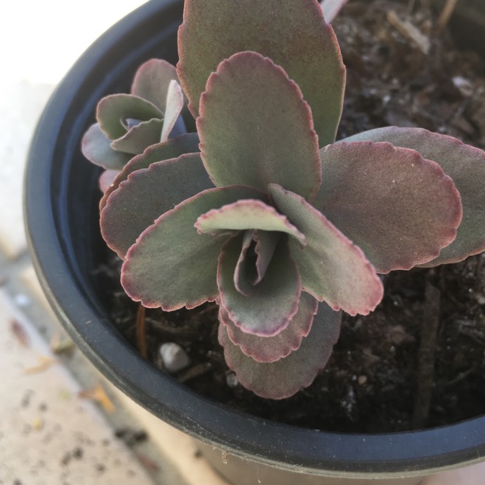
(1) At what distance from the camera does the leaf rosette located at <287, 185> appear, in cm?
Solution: 23.1 cm
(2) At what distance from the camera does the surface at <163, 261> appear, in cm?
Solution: 22.6 cm
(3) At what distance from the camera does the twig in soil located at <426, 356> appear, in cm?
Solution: 29.4 cm
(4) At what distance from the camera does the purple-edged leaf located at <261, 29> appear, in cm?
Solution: 23.7 cm
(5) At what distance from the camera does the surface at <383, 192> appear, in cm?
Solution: 22.3 cm
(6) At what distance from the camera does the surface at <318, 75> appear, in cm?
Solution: 24.0 cm
